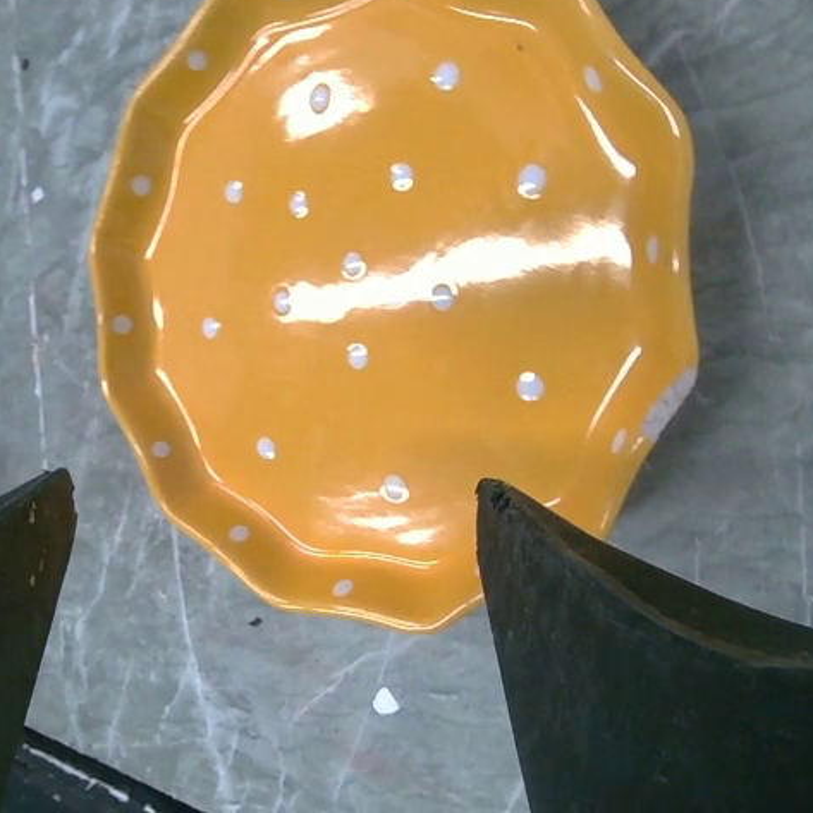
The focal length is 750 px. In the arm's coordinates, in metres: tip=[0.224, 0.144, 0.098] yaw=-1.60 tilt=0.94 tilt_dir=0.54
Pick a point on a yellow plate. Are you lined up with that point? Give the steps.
Yellow plate: at (394, 227)
Going straight down, the gripper lands at: (444, 436)
Error right in the image ≈ -0.016 m
Error up in the image ≈ 0.060 m
Image right, in the arm's axes = (cos(yaw), sin(yaw)) = (cos(-1.60), sin(-1.60)) = (-0.029, -1.000)
Image up, in the arm's axes = (-sin(yaw), cos(yaw)) = (1.000, -0.029)
Move = error right × image right + error up × image up = -0.016 × (-0.029, -1.000) + 0.060 × (1.000, -0.029) = (0.060, 0.014) m
Target = tip + move = (0.224, 0.144) + (0.060, 0.014) = (0.284, 0.158) m
Length of the move = √(0.060² + 0.014²) = 0.062 m
Lined up (within 0.02 m)? 0.062 ≥ 0.02, so no
